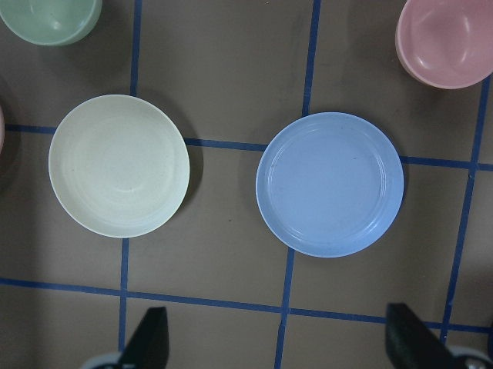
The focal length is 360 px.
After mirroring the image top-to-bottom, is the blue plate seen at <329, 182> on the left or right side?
Right.
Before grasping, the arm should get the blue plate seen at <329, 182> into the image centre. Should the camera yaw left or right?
Right.
